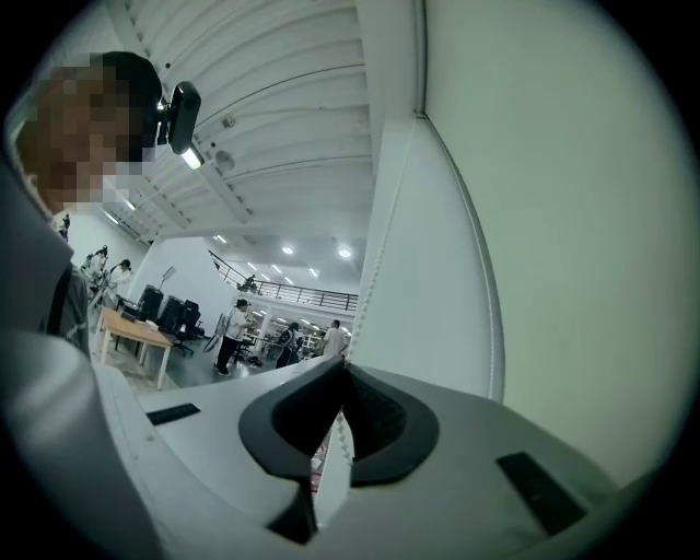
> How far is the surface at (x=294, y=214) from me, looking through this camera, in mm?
1877 millimetres
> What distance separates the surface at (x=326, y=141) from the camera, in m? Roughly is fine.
1.09 metres
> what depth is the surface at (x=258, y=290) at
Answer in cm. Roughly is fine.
466 centimetres
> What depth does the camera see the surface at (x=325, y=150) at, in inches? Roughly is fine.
46 inches
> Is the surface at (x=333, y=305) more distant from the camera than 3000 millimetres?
yes
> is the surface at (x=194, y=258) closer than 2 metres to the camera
no
